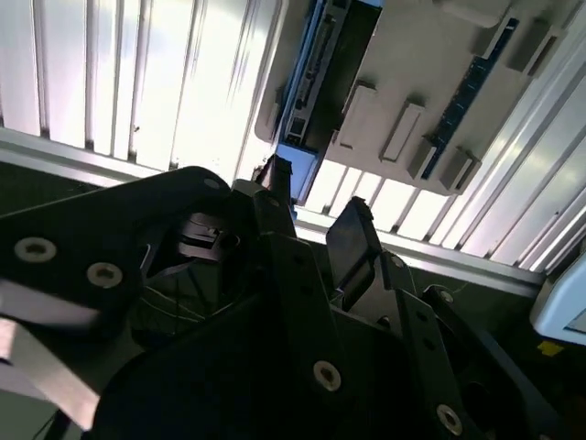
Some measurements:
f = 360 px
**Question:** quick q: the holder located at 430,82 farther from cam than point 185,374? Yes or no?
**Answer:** yes

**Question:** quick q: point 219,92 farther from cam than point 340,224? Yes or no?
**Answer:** yes

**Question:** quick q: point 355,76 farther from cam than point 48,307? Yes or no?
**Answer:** yes

